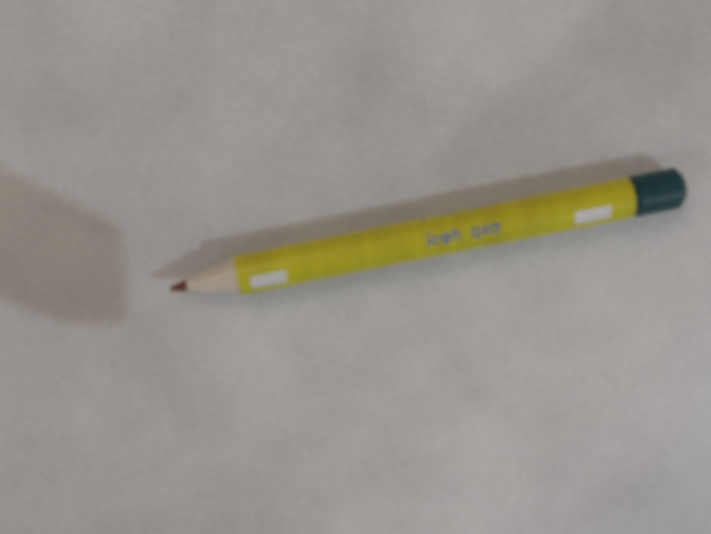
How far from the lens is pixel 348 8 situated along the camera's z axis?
0.18 meters

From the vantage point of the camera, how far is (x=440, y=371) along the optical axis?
19.1 cm

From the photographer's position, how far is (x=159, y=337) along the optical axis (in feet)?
0.61

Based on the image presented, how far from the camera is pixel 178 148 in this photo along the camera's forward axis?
0.18m

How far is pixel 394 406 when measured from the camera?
0.628 feet

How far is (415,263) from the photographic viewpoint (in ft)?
0.61

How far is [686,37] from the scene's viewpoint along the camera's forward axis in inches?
7.24

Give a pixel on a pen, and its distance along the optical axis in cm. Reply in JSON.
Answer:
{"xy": [442, 233], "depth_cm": 17.9}
